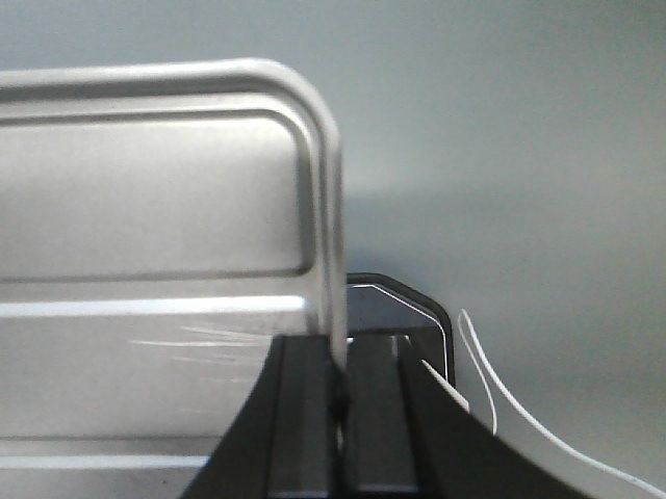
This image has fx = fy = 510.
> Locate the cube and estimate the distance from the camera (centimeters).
not in view
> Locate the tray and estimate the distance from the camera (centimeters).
(157, 208), 12.0 cm
